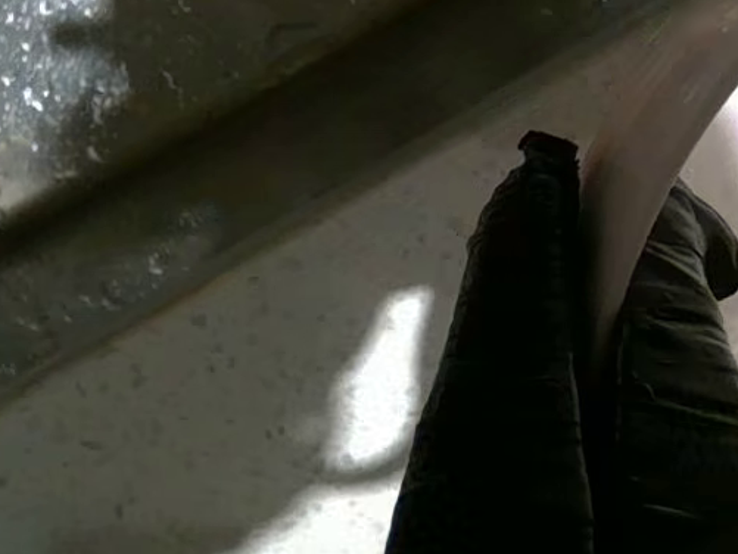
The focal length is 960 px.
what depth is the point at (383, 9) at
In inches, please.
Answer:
17 in
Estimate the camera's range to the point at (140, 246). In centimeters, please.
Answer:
43 cm
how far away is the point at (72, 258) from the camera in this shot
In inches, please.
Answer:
17 in
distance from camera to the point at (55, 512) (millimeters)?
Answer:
265 mm
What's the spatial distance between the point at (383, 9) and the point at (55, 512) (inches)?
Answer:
10 in
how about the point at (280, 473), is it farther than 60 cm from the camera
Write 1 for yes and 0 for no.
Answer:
0
